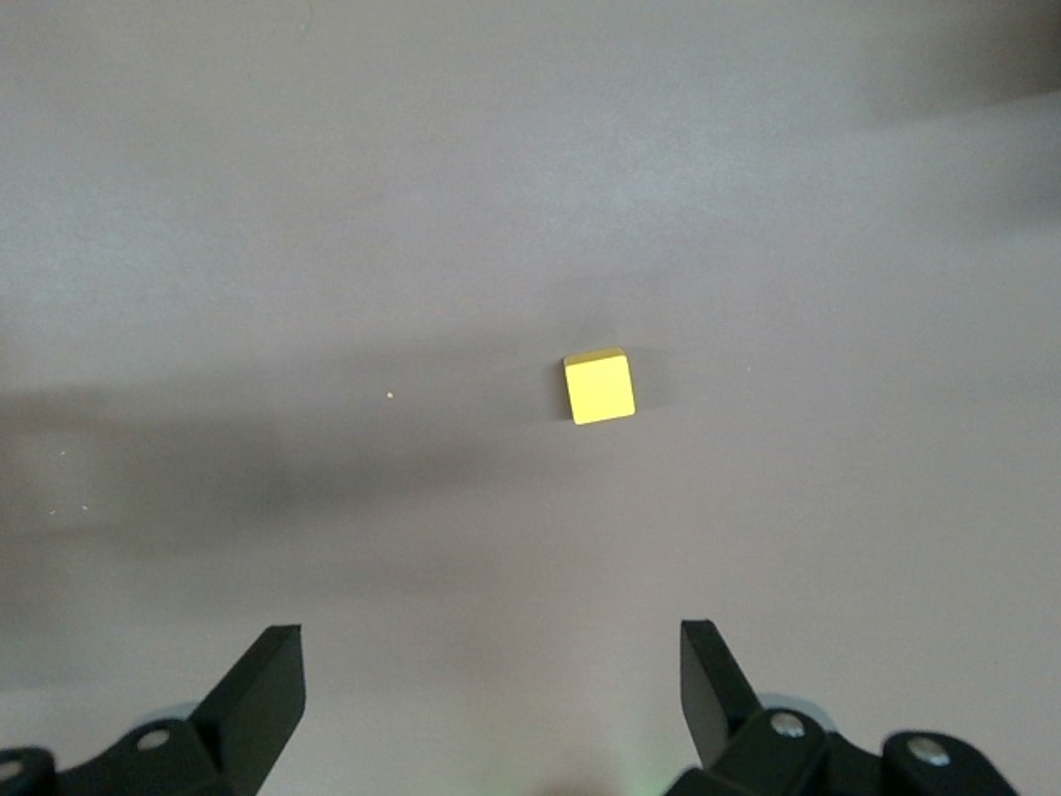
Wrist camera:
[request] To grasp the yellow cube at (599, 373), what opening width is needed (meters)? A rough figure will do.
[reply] Close to 0.05 meters.
